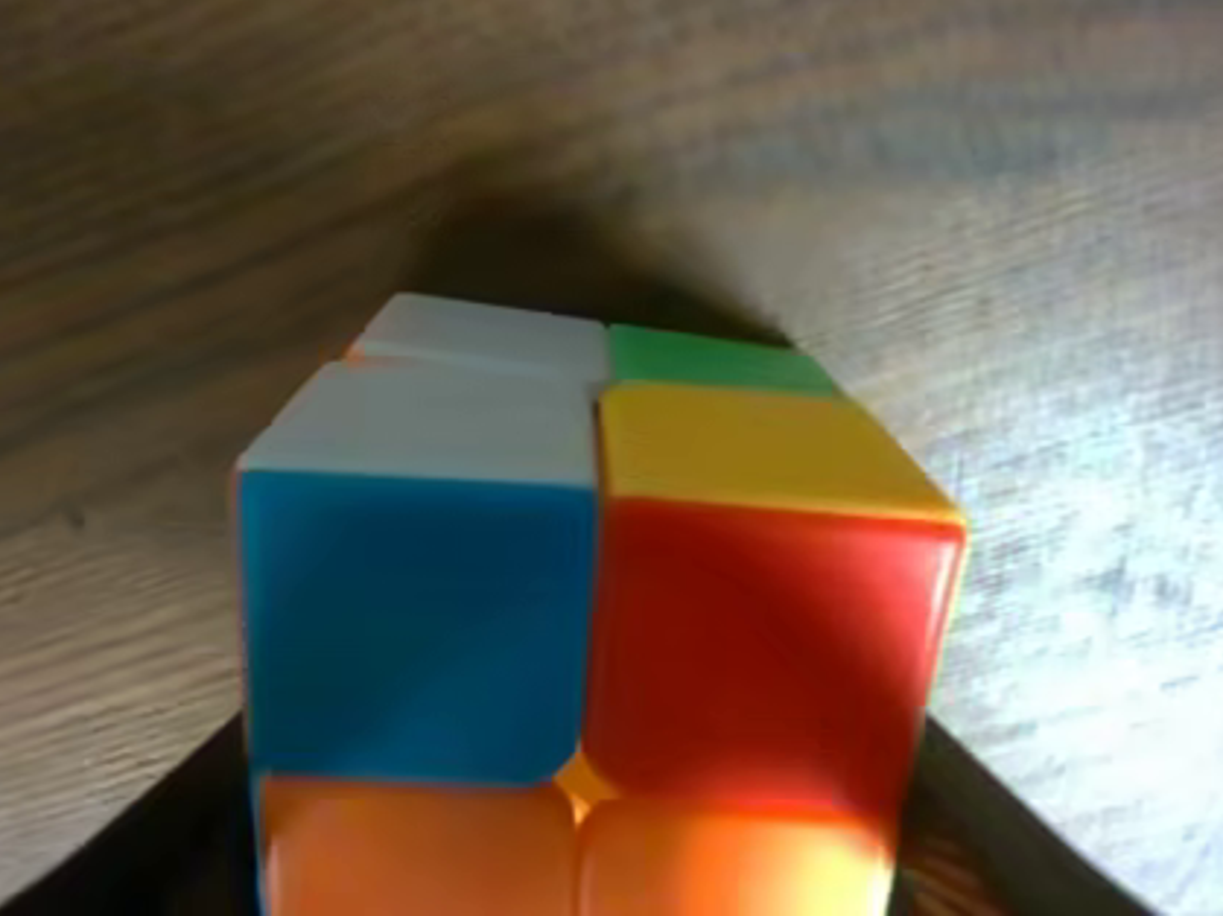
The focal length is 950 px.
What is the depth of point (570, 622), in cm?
6.8
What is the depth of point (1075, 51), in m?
0.103
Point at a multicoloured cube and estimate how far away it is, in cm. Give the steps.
Position in the image: (599, 549)
Edge pixels: (246, 605), (950, 605)
Apparent span = 950 - 246 = 704 px
Physical span ≈ 5.0 cm
Depth = focal length × physical span / apparent span = 950 × 5.0 / 704 = 6.7 cm
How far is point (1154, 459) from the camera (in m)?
0.116
